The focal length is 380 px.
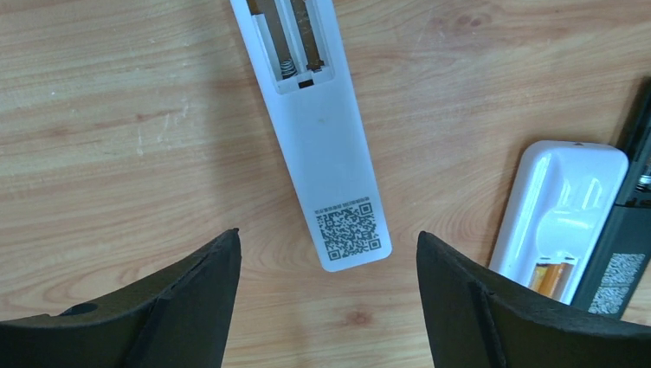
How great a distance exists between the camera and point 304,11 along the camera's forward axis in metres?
0.14

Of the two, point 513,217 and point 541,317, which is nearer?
point 541,317

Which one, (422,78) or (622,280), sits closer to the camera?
(422,78)

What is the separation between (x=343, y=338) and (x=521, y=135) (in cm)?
15.2

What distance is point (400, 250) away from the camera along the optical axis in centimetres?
20.3

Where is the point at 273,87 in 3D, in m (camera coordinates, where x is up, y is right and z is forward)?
(0.037, -0.020, 0.145)

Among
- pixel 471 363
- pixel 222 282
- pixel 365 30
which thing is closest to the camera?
pixel 471 363

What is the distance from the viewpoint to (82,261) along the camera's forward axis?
195 mm

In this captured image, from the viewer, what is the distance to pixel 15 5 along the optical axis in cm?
14.9

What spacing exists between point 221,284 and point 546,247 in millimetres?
156

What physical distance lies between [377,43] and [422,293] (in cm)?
10.4

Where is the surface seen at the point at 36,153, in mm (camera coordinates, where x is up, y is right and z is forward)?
(14, -132, 172)

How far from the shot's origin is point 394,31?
159 mm

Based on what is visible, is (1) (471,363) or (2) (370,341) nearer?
(1) (471,363)

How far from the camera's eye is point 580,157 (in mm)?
167

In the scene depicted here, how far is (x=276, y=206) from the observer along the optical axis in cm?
18.8

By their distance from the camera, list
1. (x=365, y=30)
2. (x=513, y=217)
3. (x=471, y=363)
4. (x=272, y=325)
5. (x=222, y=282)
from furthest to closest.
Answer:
(x=272, y=325) → (x=513, y=217) → (x=365, y=30) → (x=222, y=282) → (x=471, y=363)

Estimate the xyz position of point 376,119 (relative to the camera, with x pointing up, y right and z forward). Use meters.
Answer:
(0.030, 0.023, 0.174)

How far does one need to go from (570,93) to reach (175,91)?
0.18m

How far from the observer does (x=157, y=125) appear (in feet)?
0.56

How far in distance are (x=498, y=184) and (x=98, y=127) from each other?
193 millimetres

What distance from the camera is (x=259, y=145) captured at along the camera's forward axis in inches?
6.92

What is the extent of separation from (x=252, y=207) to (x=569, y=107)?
0.16 m
